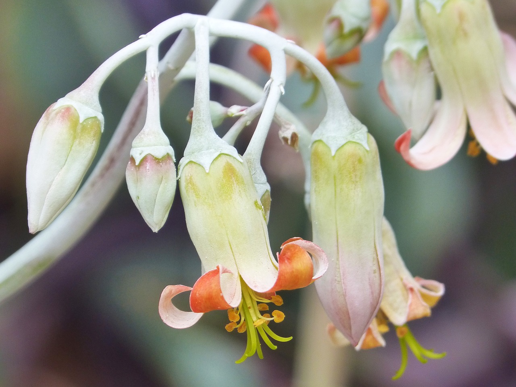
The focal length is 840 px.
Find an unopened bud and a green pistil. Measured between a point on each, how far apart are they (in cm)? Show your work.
Unopened bud: at (59, 158), depth ~ 10.2 cm
Green pistil: at (252, 330), depth ~ 10.8 cm
Offset across the image ~ 3.2 cm
Depth offset = 10.8 - 10.2 = 0.6 cm
Total distance = sqrt(offset across the image**2 + depth offset**2) = sqrt(3.2**2 + 0.6**2) = 3.3 cm
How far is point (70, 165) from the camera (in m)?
0.103
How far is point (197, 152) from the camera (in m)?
0.104
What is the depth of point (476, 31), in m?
0.125
